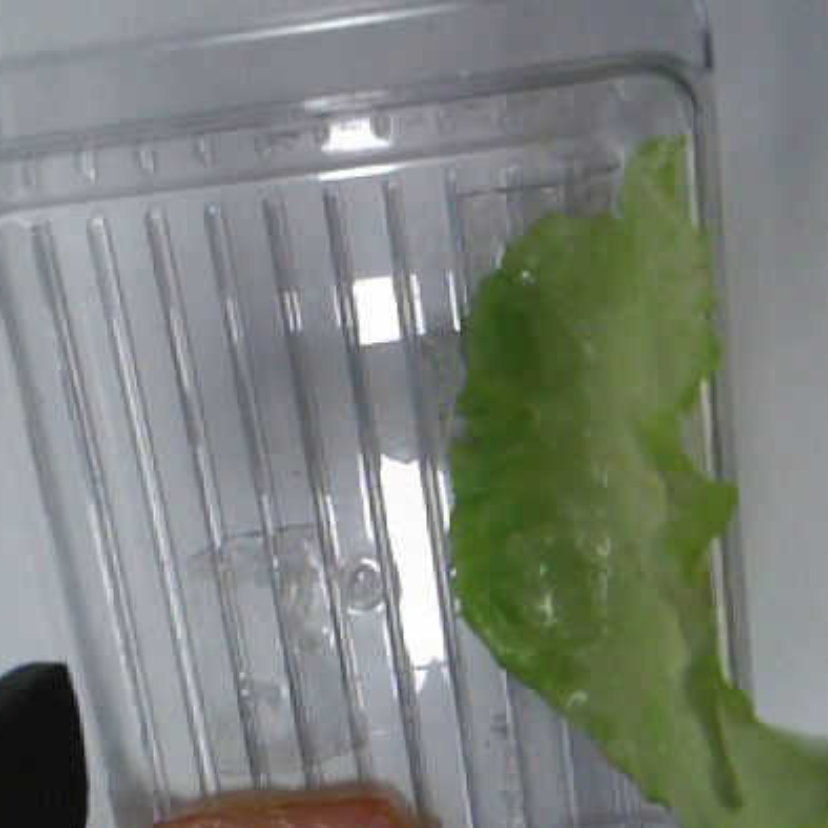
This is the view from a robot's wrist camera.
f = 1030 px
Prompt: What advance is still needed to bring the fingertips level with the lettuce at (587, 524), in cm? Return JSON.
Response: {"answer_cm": 7.0}

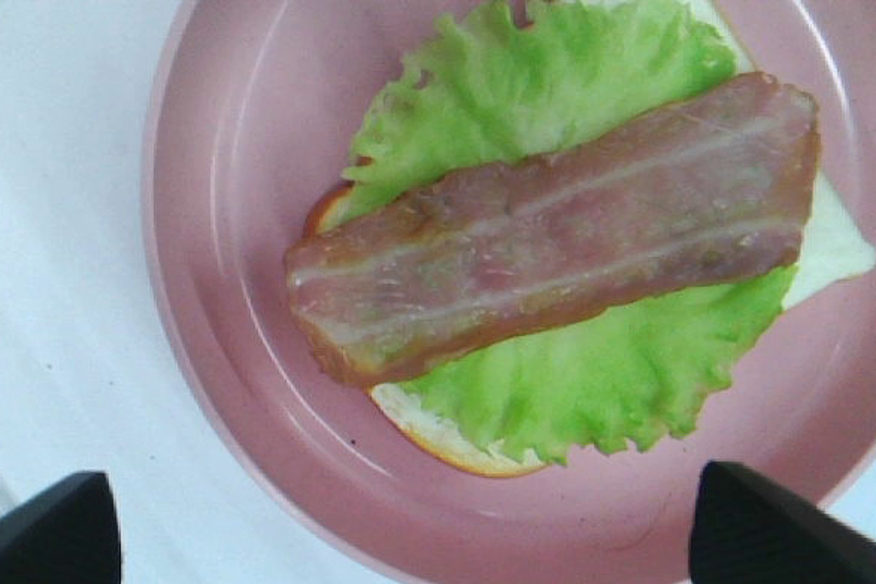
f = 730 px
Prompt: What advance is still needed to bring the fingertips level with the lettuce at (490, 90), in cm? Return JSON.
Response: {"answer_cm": 8.7}

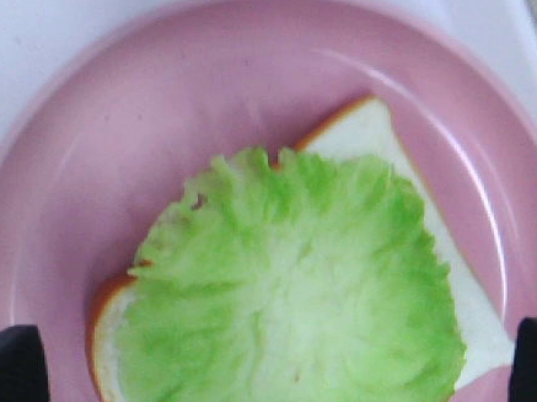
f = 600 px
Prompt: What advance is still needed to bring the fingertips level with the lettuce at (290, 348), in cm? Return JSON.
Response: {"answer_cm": 7.0}

